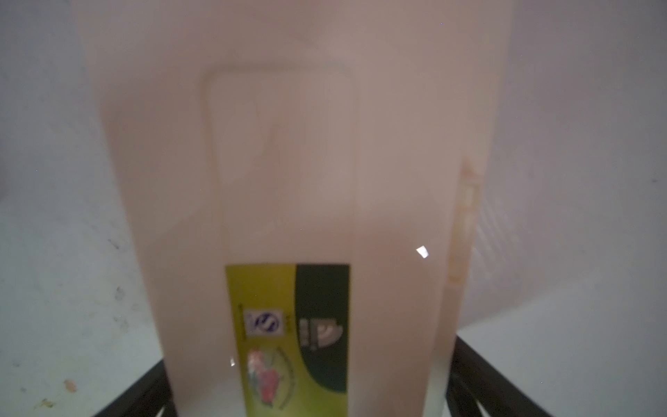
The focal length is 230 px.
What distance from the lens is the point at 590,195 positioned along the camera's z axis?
82 millimetres

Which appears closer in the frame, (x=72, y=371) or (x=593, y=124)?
(x=593, y=124)

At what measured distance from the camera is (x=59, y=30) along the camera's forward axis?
0.07 m

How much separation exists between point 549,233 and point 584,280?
0.03 metres

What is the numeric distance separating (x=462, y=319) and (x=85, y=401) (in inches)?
7.39

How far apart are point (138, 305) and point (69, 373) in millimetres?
57

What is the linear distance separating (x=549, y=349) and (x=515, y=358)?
0.01 meters

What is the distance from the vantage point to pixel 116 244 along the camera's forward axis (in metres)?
0.10

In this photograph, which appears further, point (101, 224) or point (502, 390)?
point (101, 224)

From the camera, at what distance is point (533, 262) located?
0.09 meters

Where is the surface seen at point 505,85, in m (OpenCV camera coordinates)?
(0.058, -0.036, 0.074)

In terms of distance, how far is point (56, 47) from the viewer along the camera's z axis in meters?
0.08

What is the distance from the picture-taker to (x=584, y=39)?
7.0 centimetres

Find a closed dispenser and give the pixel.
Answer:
(288, 162)

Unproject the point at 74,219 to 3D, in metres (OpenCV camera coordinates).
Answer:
(-0.099, 0.004, 0.093)

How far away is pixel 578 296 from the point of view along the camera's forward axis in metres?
0.09

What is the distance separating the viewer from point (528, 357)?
10.2 centimetres

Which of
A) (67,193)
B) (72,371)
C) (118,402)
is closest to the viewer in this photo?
(118,402)
